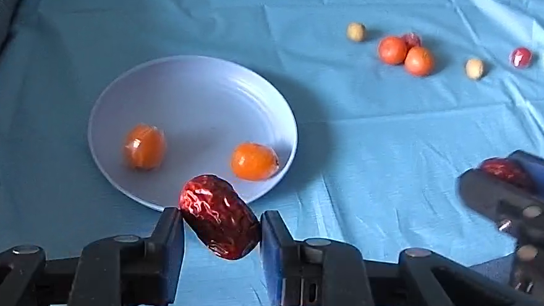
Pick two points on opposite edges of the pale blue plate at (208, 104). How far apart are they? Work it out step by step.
Physical size ≈ 19.8 cm
Edges: (87, 139), (295, 122)
Size in pixels = √((295 - 87)² + (139 - 122)²) = 209 px
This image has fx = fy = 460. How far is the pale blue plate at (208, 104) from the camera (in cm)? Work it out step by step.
Distance from the camera = focal length × physical size / size in pixels = 460 × 19.8 / 209 = 43.6 cm
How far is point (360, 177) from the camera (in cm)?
43.1
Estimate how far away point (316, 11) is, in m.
0.619
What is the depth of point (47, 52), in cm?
52.7
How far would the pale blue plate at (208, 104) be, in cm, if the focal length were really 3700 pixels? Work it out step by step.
Distance from the camera = focal length × physical size / size in pixels = 3700 × 19.8 / 209 = 350.5 cm
